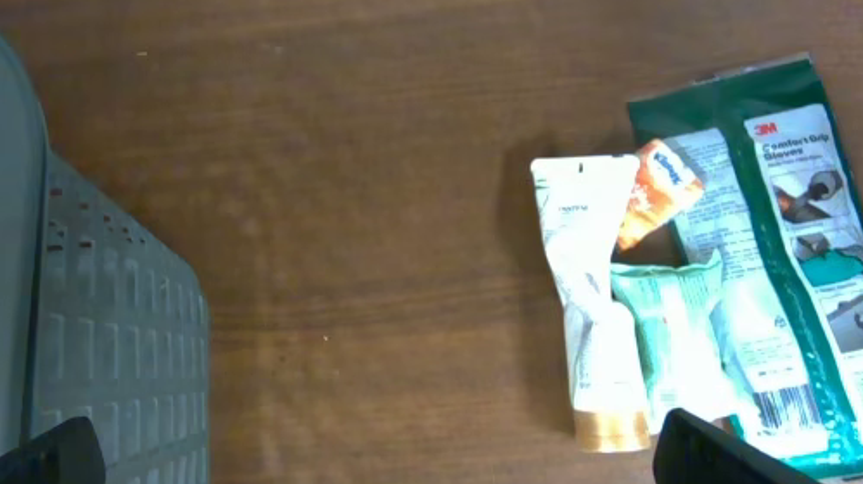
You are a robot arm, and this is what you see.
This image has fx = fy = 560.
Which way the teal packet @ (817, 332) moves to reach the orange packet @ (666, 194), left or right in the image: left.
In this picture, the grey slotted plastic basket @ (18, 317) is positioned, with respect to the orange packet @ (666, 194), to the left.
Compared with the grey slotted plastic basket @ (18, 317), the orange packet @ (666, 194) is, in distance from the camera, farther.
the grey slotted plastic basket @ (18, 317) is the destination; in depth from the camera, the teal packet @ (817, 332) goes closer
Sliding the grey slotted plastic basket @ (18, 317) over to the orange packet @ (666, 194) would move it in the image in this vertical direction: up.
